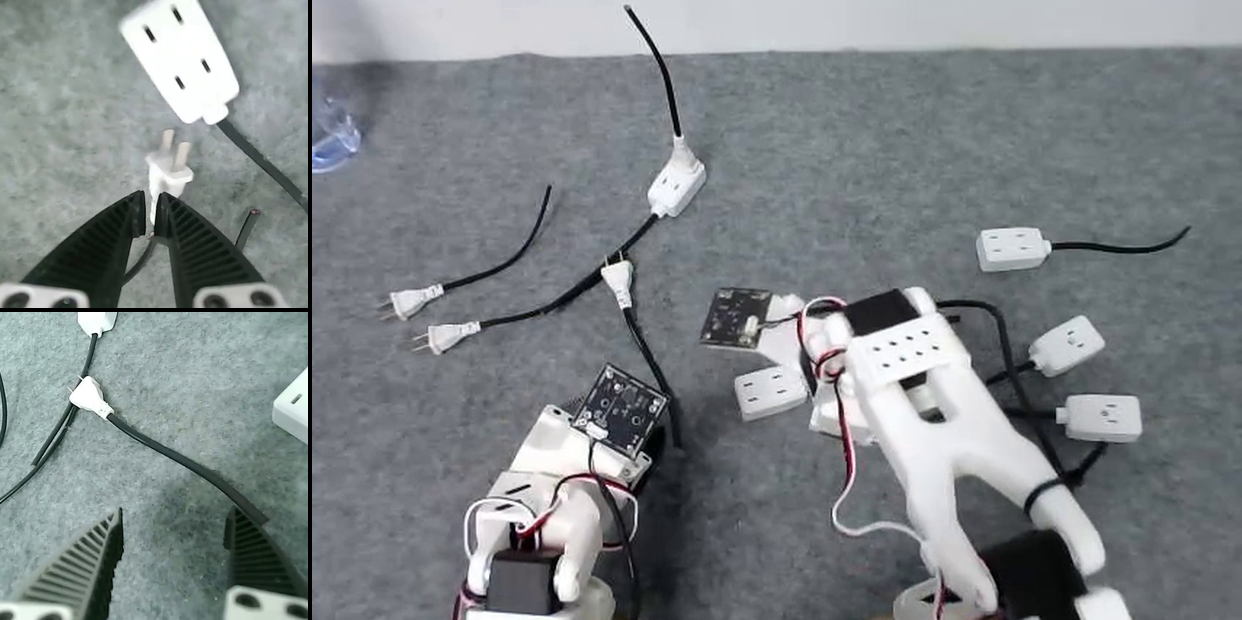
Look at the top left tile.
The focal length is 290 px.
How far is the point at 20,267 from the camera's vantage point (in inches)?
7.04

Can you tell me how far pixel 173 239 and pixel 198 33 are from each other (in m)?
0.079

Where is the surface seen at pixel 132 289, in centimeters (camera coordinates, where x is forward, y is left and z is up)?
(18.6, 1.4, -8.7)

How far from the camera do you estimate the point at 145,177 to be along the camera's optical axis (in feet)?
0.509

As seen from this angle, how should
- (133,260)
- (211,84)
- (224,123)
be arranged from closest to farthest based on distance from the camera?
(211,84) → (224,123) → (133,260)

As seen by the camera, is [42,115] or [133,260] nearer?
[42,115]

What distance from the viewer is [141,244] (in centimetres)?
17.2

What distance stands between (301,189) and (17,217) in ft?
0.521

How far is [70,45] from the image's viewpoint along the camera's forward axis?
130 millimetres

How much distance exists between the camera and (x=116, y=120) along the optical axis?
0.470ft

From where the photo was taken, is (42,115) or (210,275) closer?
(210,275)

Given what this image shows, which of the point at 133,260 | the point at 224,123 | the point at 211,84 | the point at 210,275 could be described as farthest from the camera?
the point at 133,260

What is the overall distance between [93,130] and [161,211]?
5.5 cm

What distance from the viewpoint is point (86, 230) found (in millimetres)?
102

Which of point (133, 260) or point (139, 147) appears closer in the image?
point (139, 147)

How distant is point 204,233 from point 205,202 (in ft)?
0.196

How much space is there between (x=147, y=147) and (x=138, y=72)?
3.7cm

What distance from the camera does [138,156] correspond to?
0.494 ft

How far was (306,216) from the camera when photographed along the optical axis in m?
0.165

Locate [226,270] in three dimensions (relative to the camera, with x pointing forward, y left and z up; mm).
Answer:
(86, -22, -35)

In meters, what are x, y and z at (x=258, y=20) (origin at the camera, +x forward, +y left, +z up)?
(0.125, -0.046, 0.059)

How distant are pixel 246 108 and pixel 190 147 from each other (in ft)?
0.112

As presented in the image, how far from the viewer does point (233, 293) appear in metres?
0.073
